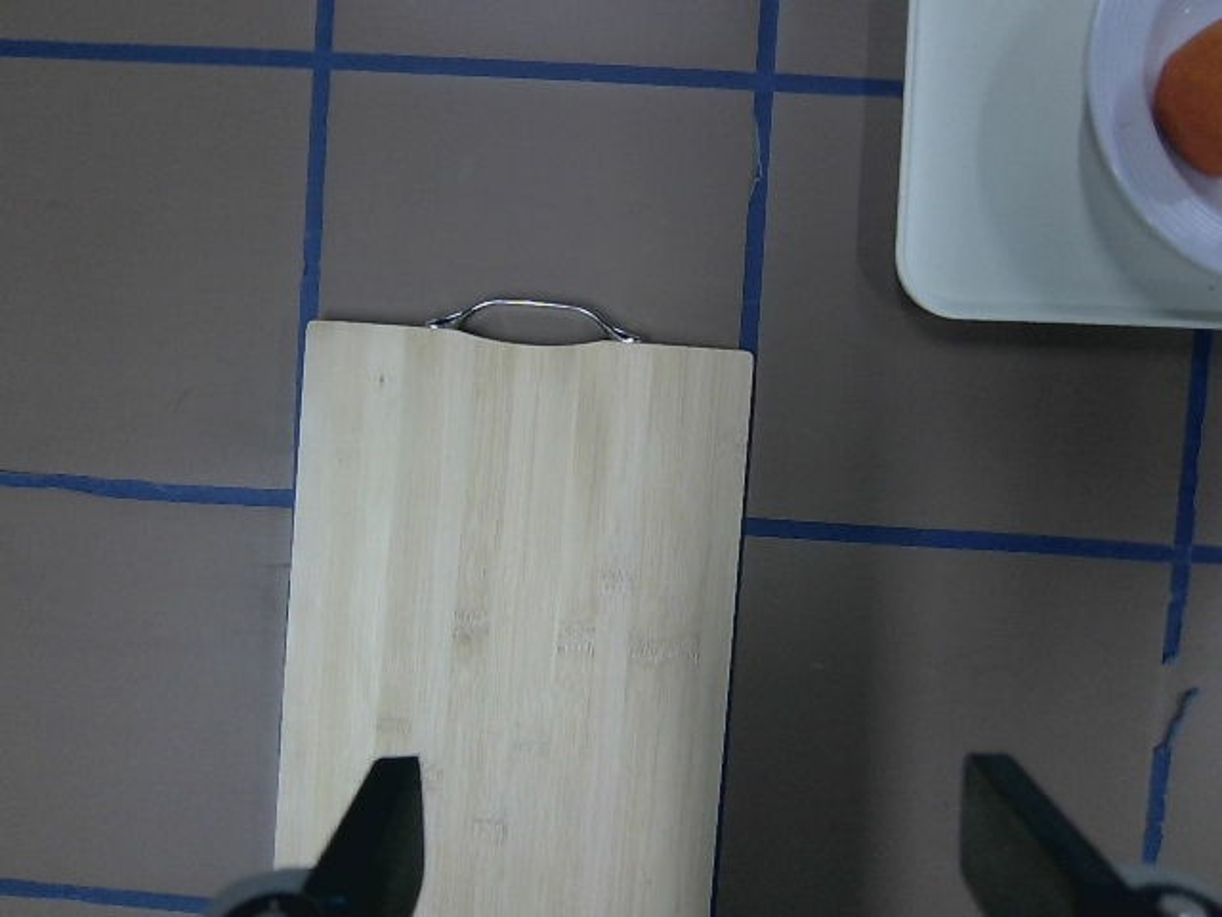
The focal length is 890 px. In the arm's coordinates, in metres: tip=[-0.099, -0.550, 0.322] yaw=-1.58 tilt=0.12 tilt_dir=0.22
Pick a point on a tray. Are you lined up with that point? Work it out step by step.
Tray: at (1020, 230)
Going straight down, the gripper lands at: (661, 569)
Gap right in the picture ≈ 0.195 m
Gap up in the picture ≈ 0.178 m
Picture right, in the arm's axes = (cos(yaw), sin(yaw)) = (cos(-1.58), sin(-1.58)) = (-0.009, -1.000)
Picture up, in the arm's axes = (-sin(yaw), cos(yaw)) = (1.000, -0.009)
Move = gap right × picture right + gap up × picture up = 0.195 × (-0.009, -1.000) + 0.178 × (1.000, -0.009) = (0.176, -0.197) m
Goal = tip + move = (-0.099, -0.550) + (0.176, -0.197) = (0.077, -0.747) m
Length of the move = √(0.176² + (-0.197)²) = 0.264 m
Lined up (within 0.02 m)? 0.264 ≥ 0.02, so no
